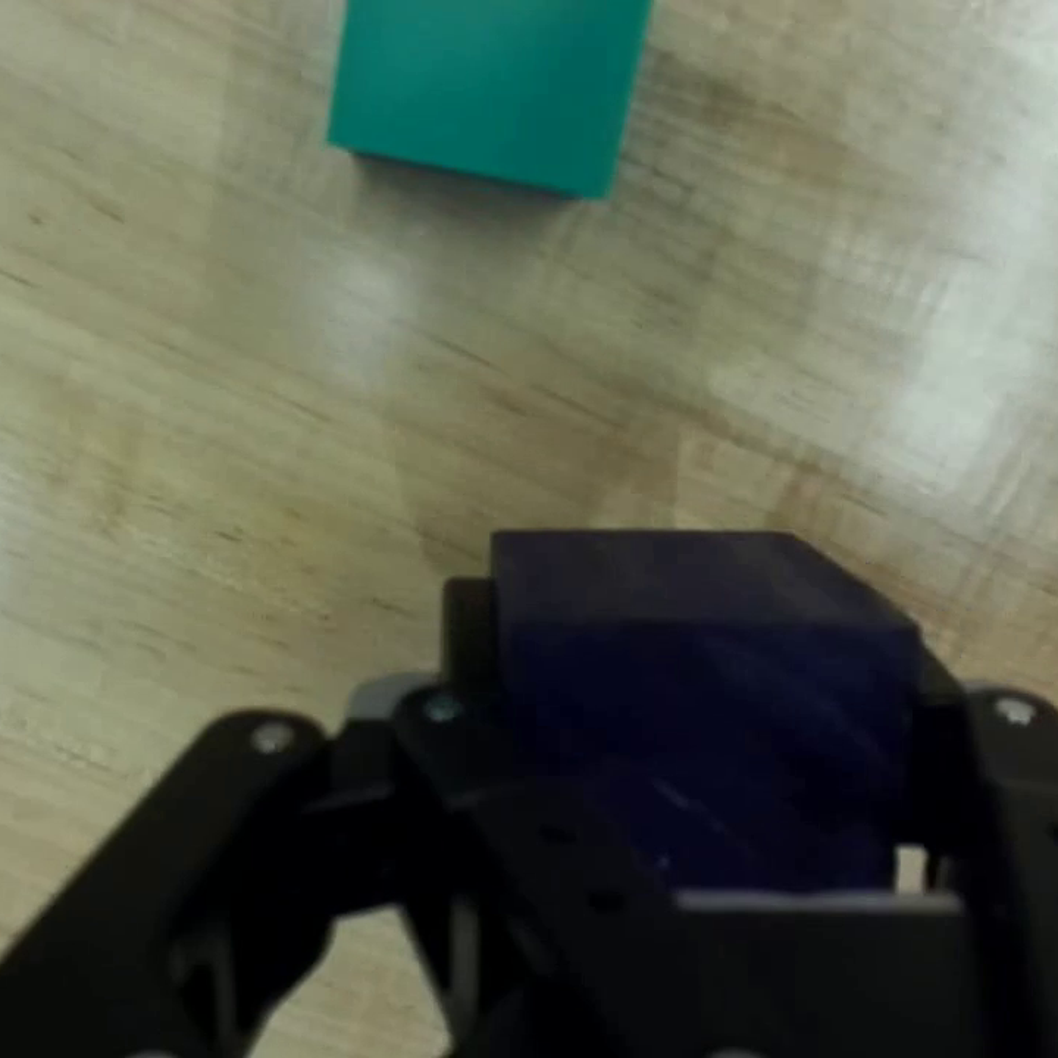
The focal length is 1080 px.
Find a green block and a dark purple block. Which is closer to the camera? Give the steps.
Green block: pixel (482, 83), depth: about 15.7 cm
Dark purple block: pixel (710, 663), depth: about 12.7 cm
Comparison: 12.7 < 15.7
Closer: dark purple block
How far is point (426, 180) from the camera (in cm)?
20.6
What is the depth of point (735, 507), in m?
0.225
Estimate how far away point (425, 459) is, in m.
0.221
